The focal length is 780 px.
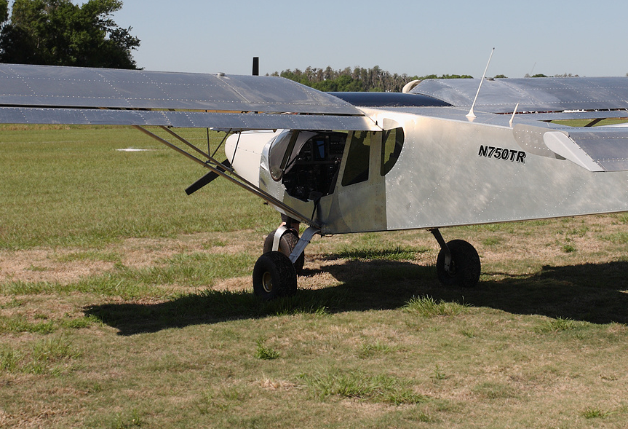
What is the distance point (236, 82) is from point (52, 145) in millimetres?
27765

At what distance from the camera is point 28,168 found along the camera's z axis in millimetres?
23557

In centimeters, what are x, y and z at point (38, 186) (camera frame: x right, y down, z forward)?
(-664, -71, 1930)

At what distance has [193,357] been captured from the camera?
21.5 ft

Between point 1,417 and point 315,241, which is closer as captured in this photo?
point 1,417

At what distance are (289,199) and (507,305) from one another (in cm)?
281

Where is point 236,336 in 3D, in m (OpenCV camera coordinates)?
(-0.69, 1.09, 7.16)

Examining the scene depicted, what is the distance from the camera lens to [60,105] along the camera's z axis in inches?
283

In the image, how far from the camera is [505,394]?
18.4 ft

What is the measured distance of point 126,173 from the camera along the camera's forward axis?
73.2 feet

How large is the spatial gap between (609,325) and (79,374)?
15.4ft

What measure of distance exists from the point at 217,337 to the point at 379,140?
8.94 ft

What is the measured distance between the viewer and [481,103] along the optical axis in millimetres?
11806

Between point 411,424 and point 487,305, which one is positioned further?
point 487,305

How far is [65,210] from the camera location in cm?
1533

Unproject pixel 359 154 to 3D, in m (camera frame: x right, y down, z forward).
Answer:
(0.50, -0.66, 8.59)

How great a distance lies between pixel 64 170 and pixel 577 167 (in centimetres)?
1860

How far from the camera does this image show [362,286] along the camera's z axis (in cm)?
931

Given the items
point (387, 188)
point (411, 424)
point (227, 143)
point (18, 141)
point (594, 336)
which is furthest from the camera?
point (18, 141)

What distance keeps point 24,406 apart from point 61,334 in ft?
5.95

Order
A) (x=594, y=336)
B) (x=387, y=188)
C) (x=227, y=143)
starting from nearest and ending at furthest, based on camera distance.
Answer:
(x=594, y=336), (x=387, y=188), (x=227, y=143)

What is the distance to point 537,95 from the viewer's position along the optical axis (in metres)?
11.9

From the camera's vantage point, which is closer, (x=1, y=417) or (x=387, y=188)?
(x=1, y=417)
